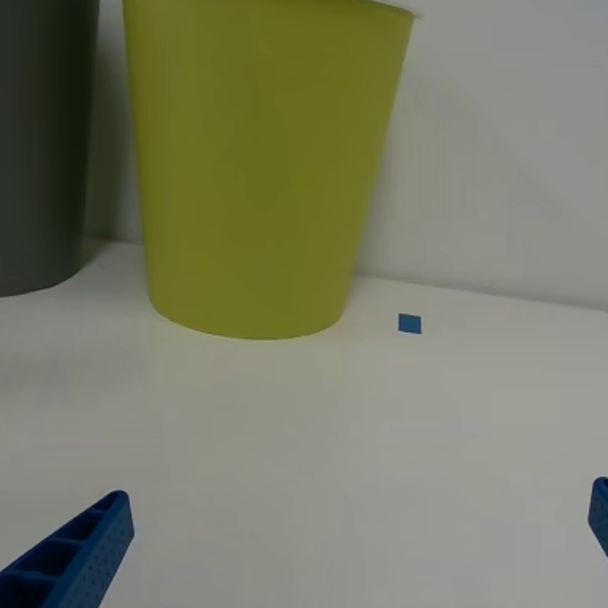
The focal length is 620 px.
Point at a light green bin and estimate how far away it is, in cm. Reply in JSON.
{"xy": [257, 157], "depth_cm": 38.3}
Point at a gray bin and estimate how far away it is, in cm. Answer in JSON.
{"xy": [35, 114], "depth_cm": 41.0}
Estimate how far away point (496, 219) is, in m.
0.587
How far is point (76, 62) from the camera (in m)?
0.427
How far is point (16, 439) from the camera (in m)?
0.304
